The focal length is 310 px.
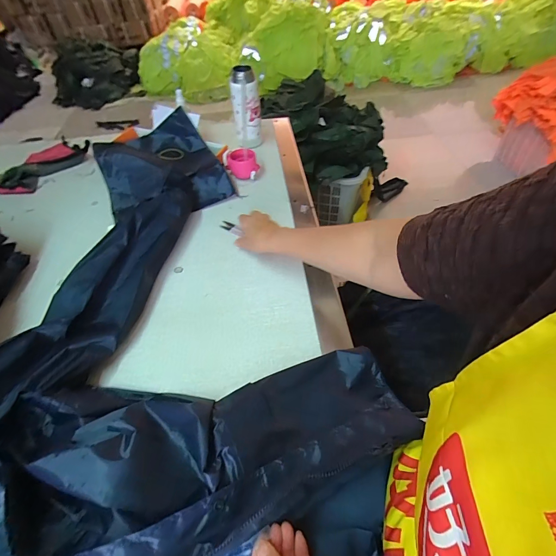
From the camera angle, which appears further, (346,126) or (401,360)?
(346,126)

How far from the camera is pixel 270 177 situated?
766mm

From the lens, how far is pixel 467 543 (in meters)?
0.180

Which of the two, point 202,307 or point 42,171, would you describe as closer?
point 202,307

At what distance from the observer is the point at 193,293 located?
56.6cm

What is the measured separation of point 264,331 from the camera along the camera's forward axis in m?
0.512

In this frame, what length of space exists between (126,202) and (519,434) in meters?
0.781

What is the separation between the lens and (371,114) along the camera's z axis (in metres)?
1.475

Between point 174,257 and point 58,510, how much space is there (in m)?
0.402

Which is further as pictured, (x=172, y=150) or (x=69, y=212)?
(x=172, y=150)

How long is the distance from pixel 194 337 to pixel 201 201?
343 millimetres

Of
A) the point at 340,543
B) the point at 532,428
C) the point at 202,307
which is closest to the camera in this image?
the point at 532,428

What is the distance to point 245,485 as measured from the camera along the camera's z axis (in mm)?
341

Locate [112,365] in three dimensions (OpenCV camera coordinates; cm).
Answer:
(-25.7, 13.5, 48.5)

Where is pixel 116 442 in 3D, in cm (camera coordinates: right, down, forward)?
(-18.6, 18.9, 36.0)

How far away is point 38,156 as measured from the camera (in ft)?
2.855

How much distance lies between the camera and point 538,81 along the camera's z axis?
184.0 centimetres

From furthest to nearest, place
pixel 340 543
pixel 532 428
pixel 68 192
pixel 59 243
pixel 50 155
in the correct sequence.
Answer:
pixel 50 155 > pixel 68 192 > pixel 59 243 > pixel 340 543 > pixel 532 428

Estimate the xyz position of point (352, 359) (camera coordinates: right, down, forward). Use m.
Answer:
(0.109, 0.119, 0.456)

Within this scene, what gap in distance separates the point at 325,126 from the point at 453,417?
1.391 meters

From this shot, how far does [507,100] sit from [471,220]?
2.374 meters

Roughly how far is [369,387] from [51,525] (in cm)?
39.9

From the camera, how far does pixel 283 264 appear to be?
0.593 metres
